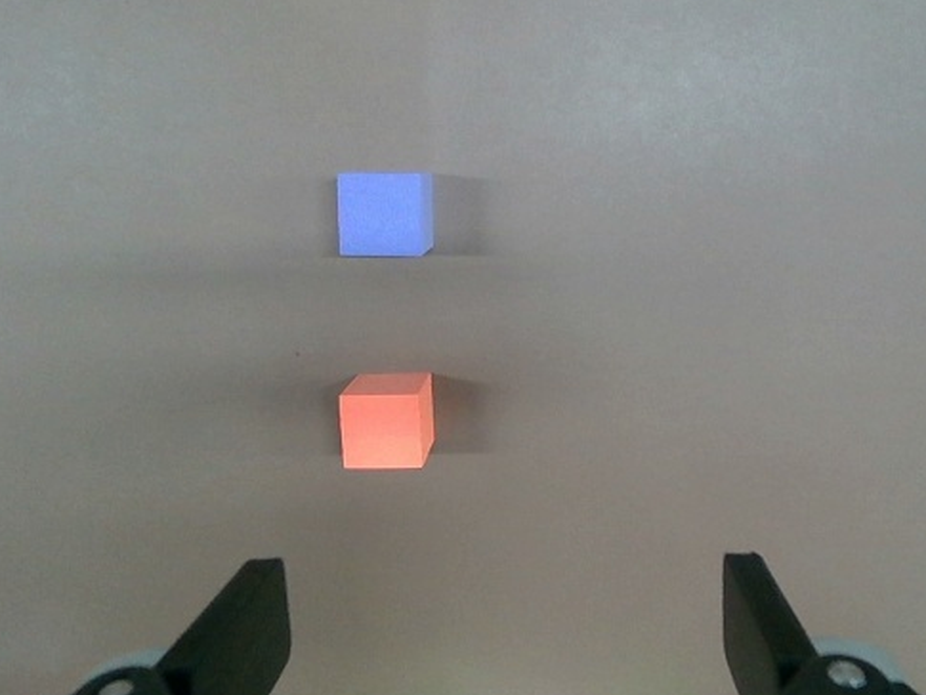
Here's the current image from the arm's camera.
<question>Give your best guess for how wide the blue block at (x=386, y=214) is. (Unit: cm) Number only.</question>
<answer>6.7</answer>
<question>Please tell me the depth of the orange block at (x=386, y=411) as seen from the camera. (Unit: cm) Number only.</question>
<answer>56.5</answer>
